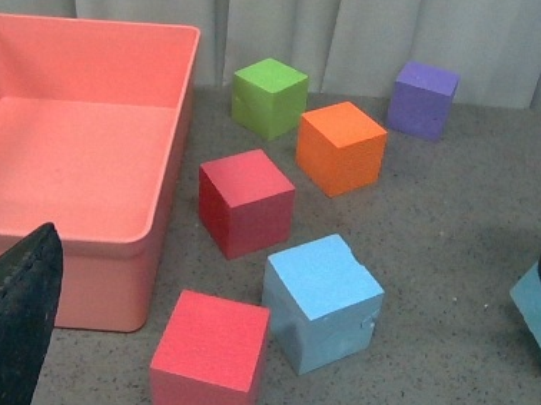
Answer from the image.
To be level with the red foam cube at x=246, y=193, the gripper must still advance 29 cm.
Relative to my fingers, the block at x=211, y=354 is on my left.
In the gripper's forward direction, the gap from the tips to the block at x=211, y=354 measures 15 cm.
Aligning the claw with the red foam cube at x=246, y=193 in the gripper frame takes 1 cm to the left and 19 cm down.
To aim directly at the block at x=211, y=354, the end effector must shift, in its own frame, down.
